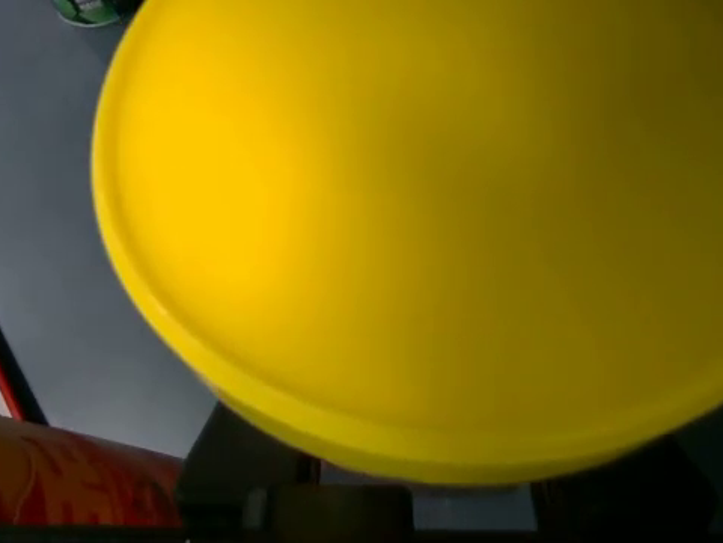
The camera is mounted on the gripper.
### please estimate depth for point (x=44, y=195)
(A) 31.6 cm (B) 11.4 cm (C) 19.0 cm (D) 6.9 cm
(A) 31.6 cm

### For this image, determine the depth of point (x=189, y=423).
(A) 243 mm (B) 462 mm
(A) 243 mm

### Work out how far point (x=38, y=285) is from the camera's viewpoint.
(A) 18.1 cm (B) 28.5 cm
(B) 28.5 cm

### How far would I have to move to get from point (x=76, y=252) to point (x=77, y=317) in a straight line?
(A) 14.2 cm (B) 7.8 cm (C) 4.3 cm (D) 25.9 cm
(C) 4.3 cm

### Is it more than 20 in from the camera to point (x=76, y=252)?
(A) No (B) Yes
(A) No

